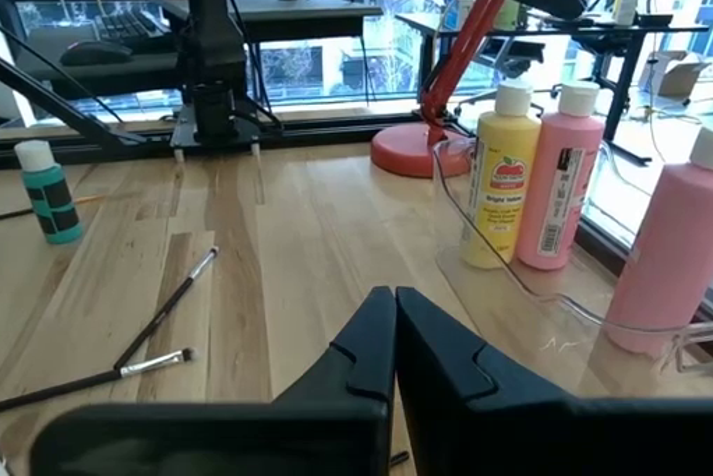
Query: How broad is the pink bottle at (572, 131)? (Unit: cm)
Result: 4.3 centimeters
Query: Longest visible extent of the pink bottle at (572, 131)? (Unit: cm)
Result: 16.3 centimeters
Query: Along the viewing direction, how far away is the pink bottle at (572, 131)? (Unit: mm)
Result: 350 millimeters
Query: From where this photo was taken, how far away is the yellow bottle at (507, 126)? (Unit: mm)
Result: 351 millimeters
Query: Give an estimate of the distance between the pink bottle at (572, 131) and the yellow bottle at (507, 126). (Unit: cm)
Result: 5.1 centimeters
